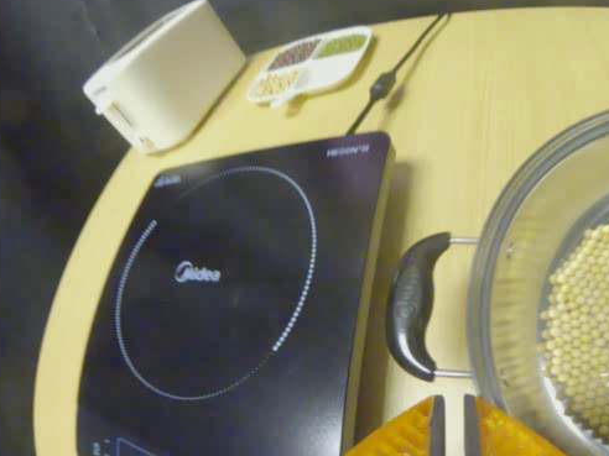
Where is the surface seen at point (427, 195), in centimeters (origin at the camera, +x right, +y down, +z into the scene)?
(9.5, -2.9, 29.6)

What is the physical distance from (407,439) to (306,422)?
0.11 m

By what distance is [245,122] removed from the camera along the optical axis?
49.2 cm

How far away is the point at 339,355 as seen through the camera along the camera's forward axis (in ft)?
0.69

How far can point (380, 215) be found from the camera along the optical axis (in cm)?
25.8

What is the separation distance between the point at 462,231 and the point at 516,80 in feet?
0.68

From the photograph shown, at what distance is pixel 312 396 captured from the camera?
204 mm

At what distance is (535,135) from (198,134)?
0.43m

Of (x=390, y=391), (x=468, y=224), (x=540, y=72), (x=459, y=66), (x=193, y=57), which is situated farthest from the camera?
(x=193, y=57)

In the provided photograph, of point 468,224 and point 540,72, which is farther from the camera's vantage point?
point 540,72

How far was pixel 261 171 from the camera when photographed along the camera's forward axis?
0.33 metres

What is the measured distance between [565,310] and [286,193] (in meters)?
0.21

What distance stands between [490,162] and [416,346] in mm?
196

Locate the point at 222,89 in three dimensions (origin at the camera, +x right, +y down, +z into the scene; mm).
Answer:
(-143, -234, 577)

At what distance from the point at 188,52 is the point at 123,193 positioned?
0.771ft

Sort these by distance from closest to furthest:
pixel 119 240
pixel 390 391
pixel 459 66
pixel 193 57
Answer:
pixel 390 391 < pixel 459 66 < pixel 119 240 < pixel 193 57

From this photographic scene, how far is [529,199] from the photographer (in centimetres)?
18.5

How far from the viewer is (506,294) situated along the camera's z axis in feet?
0.59

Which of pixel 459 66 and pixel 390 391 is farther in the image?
pixel 459 66

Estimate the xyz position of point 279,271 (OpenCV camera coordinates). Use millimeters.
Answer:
(-17, 31, 259)

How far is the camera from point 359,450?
0.10 meters

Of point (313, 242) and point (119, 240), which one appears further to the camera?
point (119, 240)

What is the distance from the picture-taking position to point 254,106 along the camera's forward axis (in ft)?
1.67
